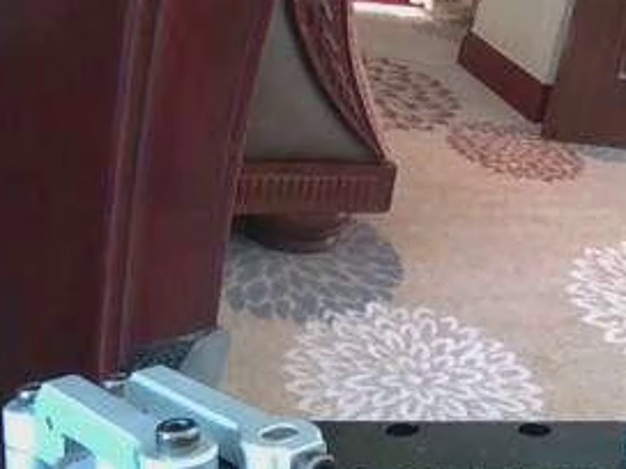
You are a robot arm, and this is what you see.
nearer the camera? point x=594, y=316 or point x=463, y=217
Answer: point x=594, y=316
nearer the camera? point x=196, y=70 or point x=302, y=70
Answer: point x=196, y=70
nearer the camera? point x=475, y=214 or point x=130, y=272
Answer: point x=130, y=272
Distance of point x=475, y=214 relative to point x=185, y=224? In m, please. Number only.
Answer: 1.13
